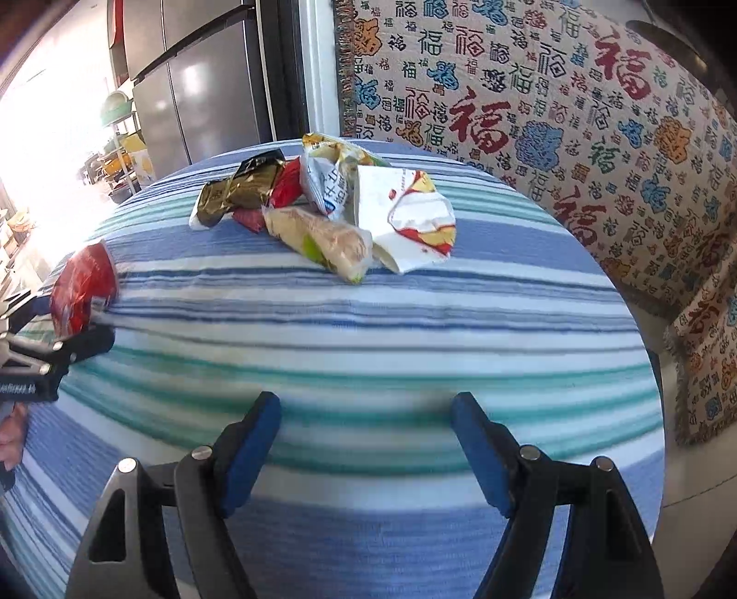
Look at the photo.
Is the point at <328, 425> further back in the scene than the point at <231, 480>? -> yes
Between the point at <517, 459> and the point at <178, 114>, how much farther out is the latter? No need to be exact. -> about 55 cm
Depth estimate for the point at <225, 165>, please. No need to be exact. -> about 31 cm
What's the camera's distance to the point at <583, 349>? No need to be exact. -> about 13 cm
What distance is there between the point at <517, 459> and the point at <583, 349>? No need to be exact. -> about 11 cm
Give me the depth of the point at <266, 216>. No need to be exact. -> about 17 cm
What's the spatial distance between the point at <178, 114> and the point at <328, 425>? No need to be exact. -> about 107 cm
